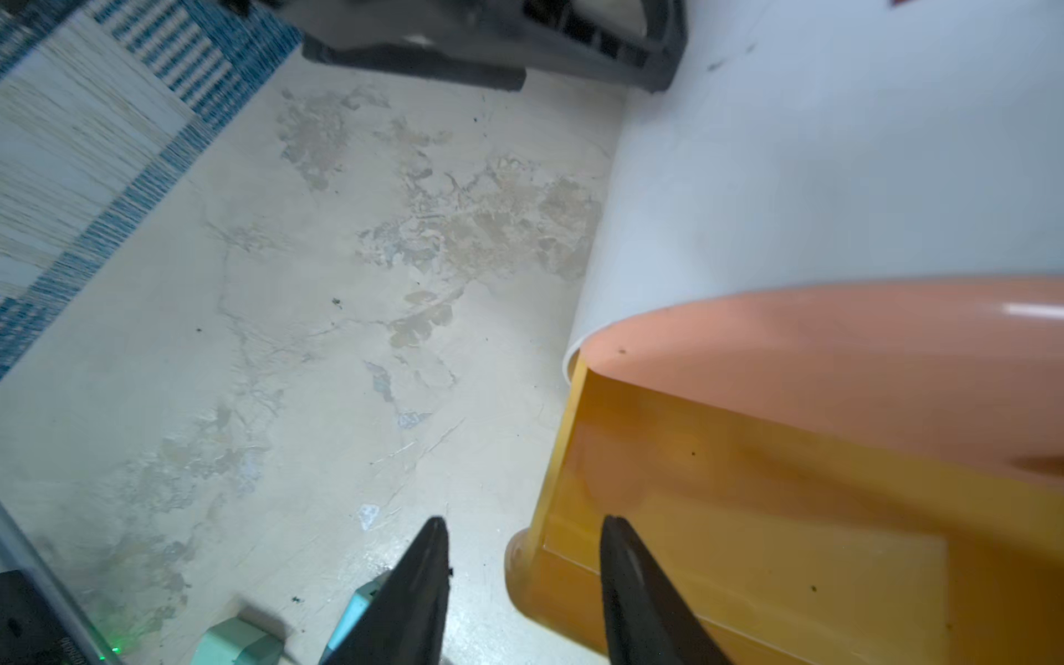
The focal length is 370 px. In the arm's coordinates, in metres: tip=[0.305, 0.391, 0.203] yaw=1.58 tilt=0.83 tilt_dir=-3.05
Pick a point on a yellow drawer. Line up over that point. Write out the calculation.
Yellow drawer: at (748, 518)
Going straight down, the gripper lands at: (551, 504)
Error right in the picture ≈ 0.090 m
Error up in the picture ≈ 0.000 m
Picture right, in the arm's axes = (cos(yaw), sin(yaw)) = (cos(1.58), sin(1.58)) = (-0.009, 1.000)
Picture up, in the arm's axes = (-sin(yaw), cos(yaw)) = (-1.000, -0.009)
Move = error right × picture right + error up × picture up = 0.090 × (-0.009, 1.000) + 0.000 × (-1.000, -0.009) = (-0.001, 0.090) m
New position = tip + move = (0.305, 0.391) + (-0.001, 0.090) = (0.304, 0.481) m
Distance to move = √((-0.001)² + 0.090²) = 0.090 m
Lined up before the move (within 0.02 m)? 0.090 ≥ 0.02, so no
